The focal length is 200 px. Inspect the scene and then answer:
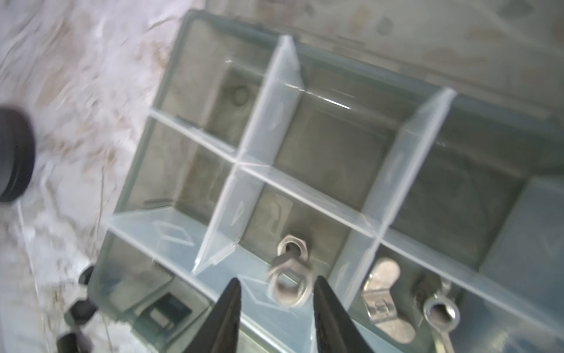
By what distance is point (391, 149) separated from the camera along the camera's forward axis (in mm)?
130

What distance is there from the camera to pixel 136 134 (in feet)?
0.635

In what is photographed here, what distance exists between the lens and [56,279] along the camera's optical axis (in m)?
0.221

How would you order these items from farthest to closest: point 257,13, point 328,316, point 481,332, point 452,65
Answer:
point 257,13 > point 452,65 > point 481,332 > point 328,316

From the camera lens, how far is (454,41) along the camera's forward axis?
0.410 feet

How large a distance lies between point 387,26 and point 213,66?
0.127 meters

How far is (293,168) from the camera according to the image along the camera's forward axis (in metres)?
0.147

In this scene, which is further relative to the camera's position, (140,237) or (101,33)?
(101,33)

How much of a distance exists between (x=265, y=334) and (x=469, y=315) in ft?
0.378

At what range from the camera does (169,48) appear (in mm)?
186

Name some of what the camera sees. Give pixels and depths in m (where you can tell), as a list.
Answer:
- blurred silver hex nut (290, 285)
- round-holed nut (441, 315): 0.111 m
- wing nut (384, 293): 0.119 m

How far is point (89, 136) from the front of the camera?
21.1 cm

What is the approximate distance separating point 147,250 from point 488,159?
20.5cm

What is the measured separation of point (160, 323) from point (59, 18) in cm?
32.6

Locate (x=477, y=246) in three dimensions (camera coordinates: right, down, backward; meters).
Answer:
(0.120, 0.040, -0.118)

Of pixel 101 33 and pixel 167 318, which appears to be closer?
pixel 167 318

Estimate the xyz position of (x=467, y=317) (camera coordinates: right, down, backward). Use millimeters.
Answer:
(108, 76, -112)

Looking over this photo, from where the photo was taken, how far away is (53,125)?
0.744 feet
